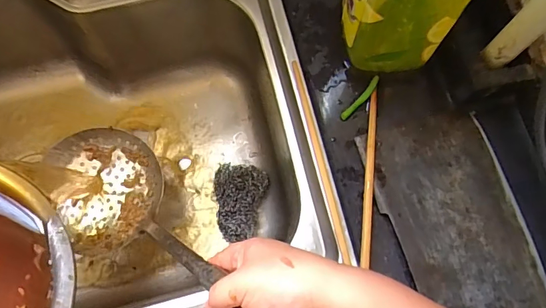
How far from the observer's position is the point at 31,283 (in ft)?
1.076

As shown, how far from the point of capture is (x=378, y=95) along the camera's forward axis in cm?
40.6

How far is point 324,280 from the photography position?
10.55 inches

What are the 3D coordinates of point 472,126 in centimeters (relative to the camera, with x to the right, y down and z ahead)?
(19.1, -2.6, 40.0)

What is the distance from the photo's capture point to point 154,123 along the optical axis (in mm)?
598

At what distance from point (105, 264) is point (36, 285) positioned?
231 millimetres

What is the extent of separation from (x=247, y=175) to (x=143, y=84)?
0.207 metres

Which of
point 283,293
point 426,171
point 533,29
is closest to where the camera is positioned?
point 283,293

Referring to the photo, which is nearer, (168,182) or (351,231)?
(351,231)

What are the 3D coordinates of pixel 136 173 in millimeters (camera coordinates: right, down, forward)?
(-165, 23, 506)

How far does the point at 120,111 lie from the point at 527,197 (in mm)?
514

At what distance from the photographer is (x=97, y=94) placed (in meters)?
0.607

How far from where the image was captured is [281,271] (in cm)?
27.6

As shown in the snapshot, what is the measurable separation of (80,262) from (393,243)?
40.6 centimetres

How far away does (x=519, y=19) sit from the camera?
1.118 ft

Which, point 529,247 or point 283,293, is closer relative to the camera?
point 283,293

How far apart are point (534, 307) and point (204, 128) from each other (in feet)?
1.421

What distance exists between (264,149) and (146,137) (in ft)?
0.558

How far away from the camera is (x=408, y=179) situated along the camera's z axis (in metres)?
0.384

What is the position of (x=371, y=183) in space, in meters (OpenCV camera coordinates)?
(0.089, 0.026, 0.378)

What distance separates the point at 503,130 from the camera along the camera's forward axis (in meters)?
0.399

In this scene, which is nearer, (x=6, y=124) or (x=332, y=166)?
(x=332, y=166)

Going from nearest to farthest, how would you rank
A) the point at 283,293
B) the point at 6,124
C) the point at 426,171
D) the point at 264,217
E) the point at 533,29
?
the point at 283,293, the point at 533,29, the point at 426,171, the point at 264,217, the point at 6,124
